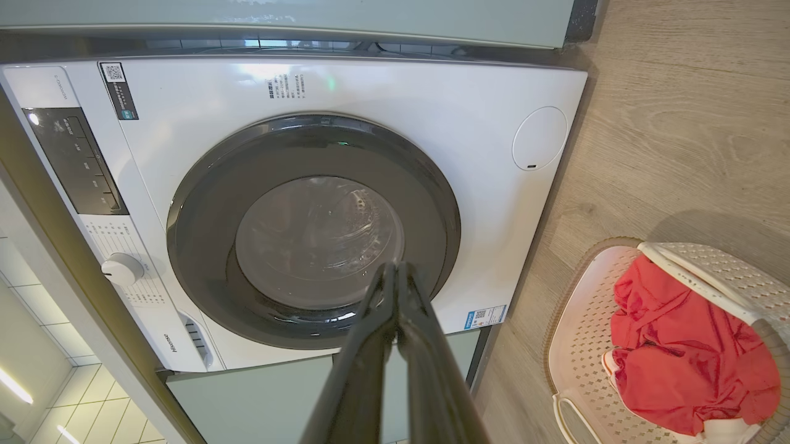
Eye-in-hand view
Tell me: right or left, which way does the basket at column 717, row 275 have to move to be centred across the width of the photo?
left
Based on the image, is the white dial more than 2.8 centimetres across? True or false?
true
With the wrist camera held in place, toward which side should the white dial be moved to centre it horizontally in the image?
right
